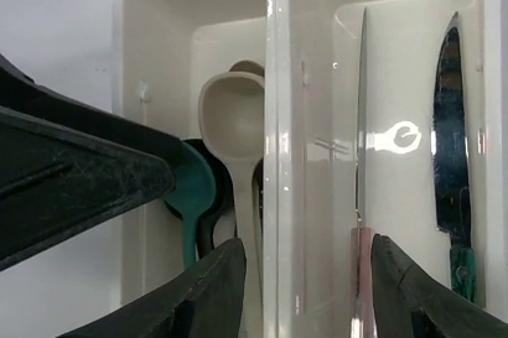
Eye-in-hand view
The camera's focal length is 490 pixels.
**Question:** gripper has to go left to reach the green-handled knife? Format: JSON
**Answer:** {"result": false}

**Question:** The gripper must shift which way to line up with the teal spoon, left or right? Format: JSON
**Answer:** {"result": "left"}

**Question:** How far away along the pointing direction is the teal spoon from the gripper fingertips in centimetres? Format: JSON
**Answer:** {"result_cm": 8.5}

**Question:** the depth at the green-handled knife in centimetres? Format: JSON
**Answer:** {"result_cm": 25.0}

